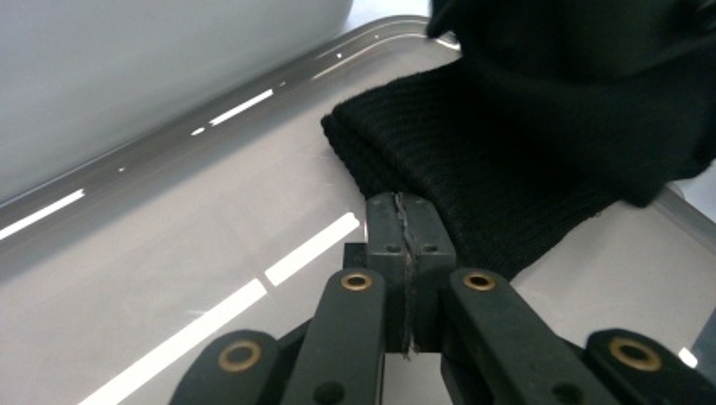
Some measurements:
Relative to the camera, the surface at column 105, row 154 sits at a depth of 12.0 cm.
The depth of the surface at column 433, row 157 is 11.3 cm.
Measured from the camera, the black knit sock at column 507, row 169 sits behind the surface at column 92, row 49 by 2.6 cm.
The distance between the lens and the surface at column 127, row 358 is 9.7 cm.
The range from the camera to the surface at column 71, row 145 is 10.9 cm.
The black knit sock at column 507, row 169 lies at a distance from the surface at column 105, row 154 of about 13.2 cm.
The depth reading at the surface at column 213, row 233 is 11.6 cm.
